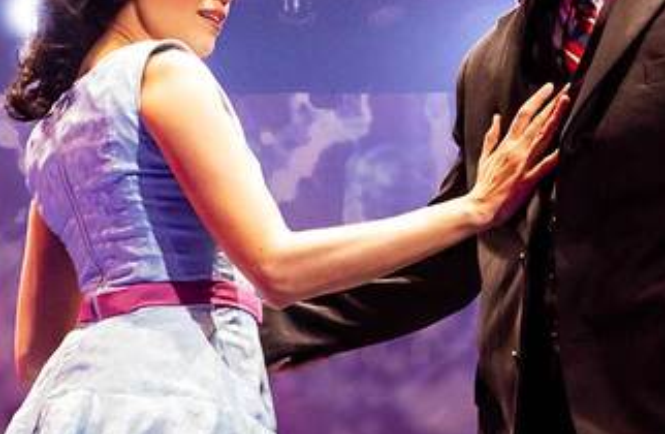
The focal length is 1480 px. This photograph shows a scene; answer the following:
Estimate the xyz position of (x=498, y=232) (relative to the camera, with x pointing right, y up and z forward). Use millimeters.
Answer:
(245, -23, 2171)

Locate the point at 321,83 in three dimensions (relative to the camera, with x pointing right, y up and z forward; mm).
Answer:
(-63, 742, 8216)

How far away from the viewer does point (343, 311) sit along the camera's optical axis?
2.50 m

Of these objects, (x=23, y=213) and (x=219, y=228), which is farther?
(x=23, y=213)

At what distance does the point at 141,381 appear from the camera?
205 centimetres

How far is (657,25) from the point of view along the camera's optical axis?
78.7 inches

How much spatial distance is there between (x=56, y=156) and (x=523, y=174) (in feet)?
2.30

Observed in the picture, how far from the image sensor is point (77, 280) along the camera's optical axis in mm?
2434

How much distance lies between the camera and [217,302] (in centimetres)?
216

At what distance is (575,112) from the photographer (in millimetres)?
1998

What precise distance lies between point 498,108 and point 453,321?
219 inches

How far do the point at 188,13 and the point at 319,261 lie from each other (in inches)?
19.8

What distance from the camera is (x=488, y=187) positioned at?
2.10 meters

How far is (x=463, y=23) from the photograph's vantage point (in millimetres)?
8251

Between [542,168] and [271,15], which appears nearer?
[542,168]

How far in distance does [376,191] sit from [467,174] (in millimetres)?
5624

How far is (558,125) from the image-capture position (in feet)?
6.72

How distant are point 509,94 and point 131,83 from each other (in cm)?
57

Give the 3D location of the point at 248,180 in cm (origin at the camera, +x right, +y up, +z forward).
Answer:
(-12, 5, 211)

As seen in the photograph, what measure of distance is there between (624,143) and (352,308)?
70 centimetres

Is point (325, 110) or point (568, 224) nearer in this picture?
point (568, 224)
